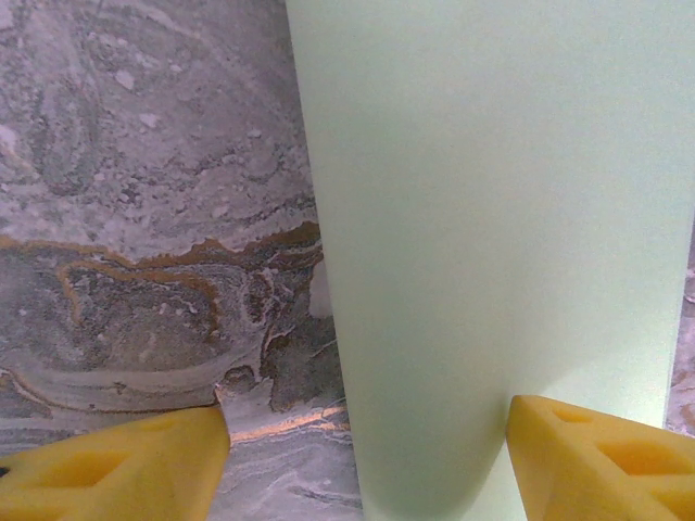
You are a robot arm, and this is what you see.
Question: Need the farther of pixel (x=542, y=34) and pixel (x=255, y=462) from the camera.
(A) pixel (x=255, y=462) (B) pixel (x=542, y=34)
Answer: A

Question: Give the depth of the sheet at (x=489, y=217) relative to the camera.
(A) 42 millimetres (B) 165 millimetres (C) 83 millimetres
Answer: C

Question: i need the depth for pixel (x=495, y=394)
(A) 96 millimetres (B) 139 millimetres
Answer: A

